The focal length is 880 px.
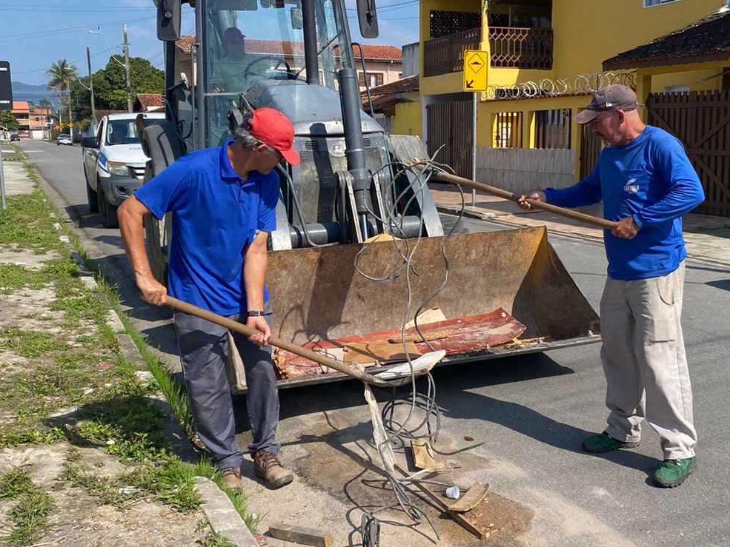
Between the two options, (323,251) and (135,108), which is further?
(135,108)

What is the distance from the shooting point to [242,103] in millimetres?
7862

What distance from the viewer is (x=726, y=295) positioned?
9.25m

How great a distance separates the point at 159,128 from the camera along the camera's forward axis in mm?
9282

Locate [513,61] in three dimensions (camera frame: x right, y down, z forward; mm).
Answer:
(4189, -5962, 24734)

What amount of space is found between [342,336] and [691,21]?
1621 cm

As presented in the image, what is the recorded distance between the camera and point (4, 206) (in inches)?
684

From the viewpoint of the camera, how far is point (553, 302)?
21.8ft

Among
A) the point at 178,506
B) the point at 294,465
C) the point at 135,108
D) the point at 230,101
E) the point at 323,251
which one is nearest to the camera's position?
the point at 178,506

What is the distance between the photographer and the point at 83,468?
4.71 metres

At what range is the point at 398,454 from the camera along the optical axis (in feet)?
16.7

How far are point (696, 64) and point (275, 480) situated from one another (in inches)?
545

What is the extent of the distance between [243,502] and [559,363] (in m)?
3.18

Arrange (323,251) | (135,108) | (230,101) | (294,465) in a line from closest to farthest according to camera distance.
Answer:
(294,465) < (323,251) < (230,101) < (135,108)

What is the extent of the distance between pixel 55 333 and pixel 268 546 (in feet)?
13.6

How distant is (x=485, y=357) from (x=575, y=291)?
0.99 meters

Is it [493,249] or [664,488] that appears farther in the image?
[493,249]

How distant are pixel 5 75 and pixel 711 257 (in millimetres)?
13448

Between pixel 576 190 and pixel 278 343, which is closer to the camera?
pixel 278 343

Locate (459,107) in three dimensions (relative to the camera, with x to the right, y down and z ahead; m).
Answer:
(2.75, -4.82, 25.70)

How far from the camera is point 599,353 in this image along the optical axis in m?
7.01

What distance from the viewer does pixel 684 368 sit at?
184 inches

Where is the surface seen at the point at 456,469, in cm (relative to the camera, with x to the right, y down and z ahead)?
(51, 109, 486)
